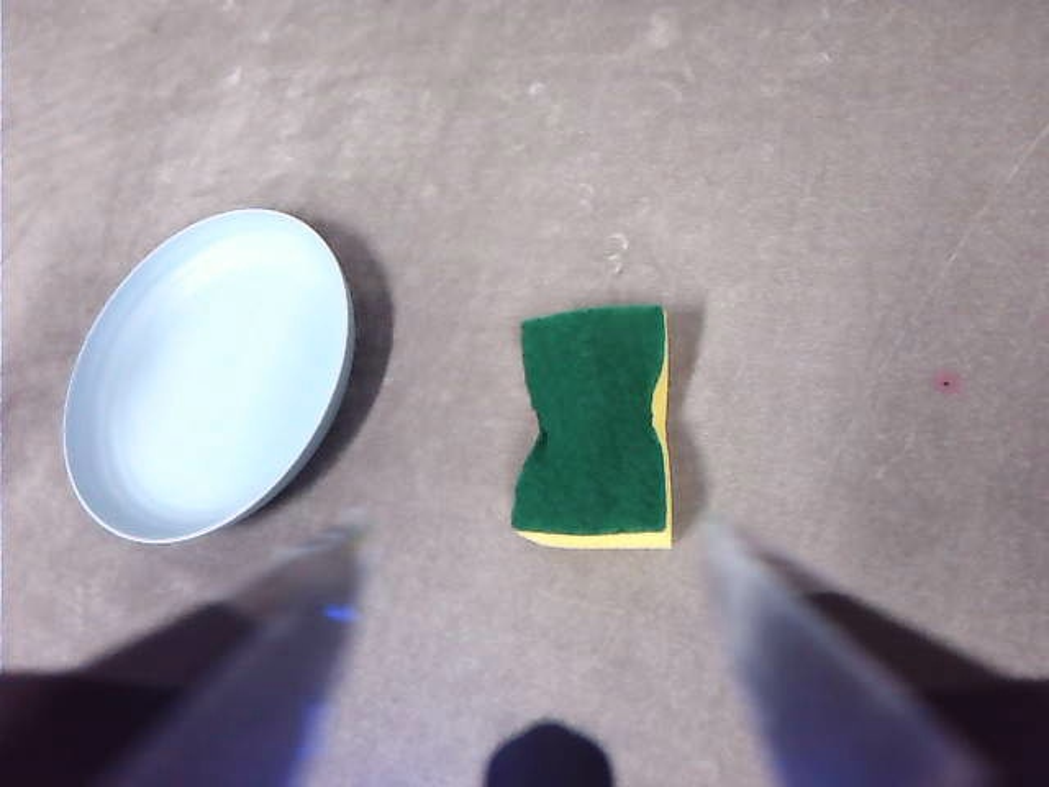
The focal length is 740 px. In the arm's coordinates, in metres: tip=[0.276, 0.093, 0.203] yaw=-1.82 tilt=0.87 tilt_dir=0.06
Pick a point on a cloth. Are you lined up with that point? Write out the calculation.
Cloth: at (595, 422)
Going straight down, the gripper lands at: (693, 653)
Gap right in the image ≈ -0.028 m
Gap up in the image ≈ 0.088 m
Image right, in the arm's axes = (cos(yaw), sin(yaw)) = (cos(-1.82), sin(-1.82)) = (-0.247, -0.969)
Image up, in the arm's axes = (-sin(yaw), cos(yaw)) = (0.969, -0.247)
Move = gap right × image right + gap up × image up = -0.028 × (-0.247, -0.969) + 0.088 × (0.969, -0.247) = (0.092, 0.005) m
Target = tip + move = (0.276, 0.093) + (0.092, 0.005) = (0.368, 0.098) m
Length of the move = √(0.092² + 0.005²) = 0.092 m
Lined up (within 0.02 m)? 0.092 ≥ 0.02, so no
